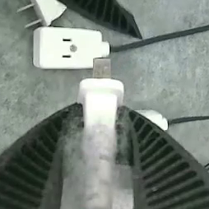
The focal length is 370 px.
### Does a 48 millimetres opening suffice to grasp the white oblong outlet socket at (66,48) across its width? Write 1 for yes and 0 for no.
1

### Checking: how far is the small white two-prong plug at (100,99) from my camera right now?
124 millimetres

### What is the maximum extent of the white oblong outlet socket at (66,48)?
58 millimetres

